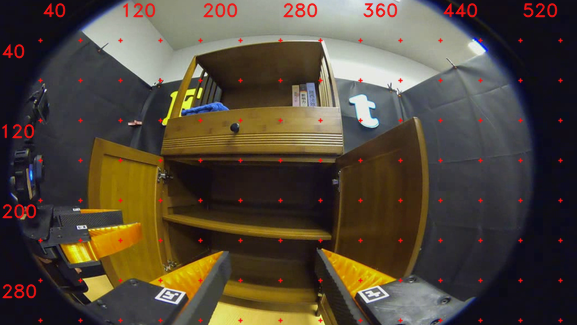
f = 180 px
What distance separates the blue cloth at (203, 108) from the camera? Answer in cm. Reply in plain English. Its depth is about 55.7 centimeters.
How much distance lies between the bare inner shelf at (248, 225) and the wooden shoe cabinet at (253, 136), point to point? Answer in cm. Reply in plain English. About 30.8 centimeters.
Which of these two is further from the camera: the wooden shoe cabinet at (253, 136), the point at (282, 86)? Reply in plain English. The more distant is the point at (282, 86).
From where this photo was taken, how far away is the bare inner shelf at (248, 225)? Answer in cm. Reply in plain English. Looks like 51.1 centimeters.
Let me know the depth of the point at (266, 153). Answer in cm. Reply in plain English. About 45.8 centimeters from the camera.
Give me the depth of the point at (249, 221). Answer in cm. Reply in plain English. 55.9 centimeters from the camera.
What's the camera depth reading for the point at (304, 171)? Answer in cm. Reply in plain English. About 84.4 centimeters from the camera.
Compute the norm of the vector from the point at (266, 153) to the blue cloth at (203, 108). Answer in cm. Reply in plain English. Estimated: 33.0 centimeters.
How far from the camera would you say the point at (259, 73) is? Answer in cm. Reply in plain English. Depth: 83.2 centimeters.
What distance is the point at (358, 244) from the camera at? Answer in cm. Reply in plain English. Somewhere near 27.2 centimeters.
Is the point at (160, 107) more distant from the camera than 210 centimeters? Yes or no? No
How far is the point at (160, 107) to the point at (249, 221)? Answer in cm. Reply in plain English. About 115.8 centimeters, straight-line.
